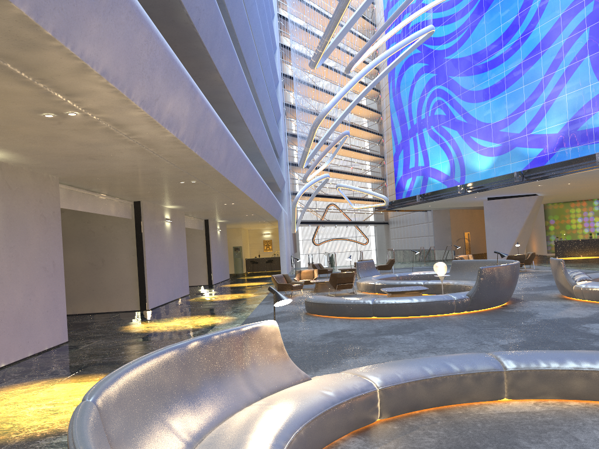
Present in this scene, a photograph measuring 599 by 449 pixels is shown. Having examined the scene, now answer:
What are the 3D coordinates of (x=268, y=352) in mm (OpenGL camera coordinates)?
(-286, -1004, -4730)

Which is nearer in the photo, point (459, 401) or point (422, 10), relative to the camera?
point (459, 401)

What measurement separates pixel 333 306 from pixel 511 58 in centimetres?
2242

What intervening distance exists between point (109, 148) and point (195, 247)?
62.1 ft

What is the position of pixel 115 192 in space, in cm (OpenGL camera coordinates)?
(-495, 133, -1395)

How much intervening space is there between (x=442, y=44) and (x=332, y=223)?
67.4 ft

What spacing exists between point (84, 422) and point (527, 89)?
2911 cm

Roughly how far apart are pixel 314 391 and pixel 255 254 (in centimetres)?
3963

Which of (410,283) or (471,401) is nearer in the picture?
(471,401)

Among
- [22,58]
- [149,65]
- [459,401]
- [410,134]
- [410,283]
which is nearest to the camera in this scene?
[22,58]

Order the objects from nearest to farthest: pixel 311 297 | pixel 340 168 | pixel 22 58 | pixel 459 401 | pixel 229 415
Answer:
pixel 229 415 → pixel 22 58 → pixel 459 401 → pixel 311 297 → pixel 340 168

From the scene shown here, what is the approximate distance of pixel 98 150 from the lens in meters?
8.49

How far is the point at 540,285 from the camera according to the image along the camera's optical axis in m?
16.3

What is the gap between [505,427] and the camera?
4.44 metres

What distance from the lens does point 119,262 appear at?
16.3 meters

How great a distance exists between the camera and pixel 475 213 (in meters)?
49.8

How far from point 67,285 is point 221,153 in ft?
27.1

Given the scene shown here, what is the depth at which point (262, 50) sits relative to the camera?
25751 millimetres

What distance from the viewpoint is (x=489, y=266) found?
11272mm

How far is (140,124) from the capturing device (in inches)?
275

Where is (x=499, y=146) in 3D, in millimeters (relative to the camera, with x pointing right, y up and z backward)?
(11295, 5401, -29228)

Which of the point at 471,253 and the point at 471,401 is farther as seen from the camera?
the point at 471,253

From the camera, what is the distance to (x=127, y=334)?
11.4 metres
